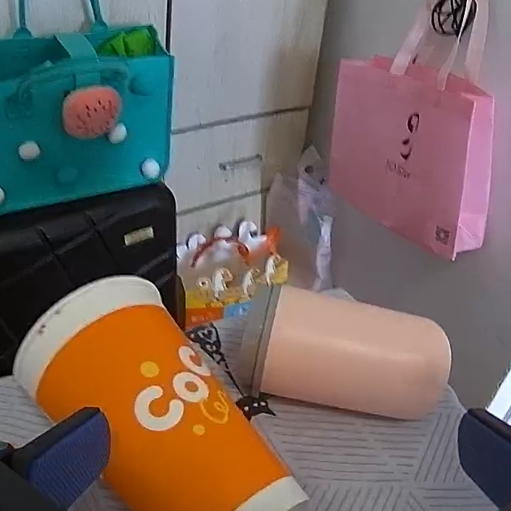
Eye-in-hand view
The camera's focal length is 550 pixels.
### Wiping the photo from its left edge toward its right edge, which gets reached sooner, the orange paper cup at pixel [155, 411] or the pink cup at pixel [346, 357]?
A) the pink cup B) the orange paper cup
B

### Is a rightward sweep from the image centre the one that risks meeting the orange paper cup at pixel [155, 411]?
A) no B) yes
A

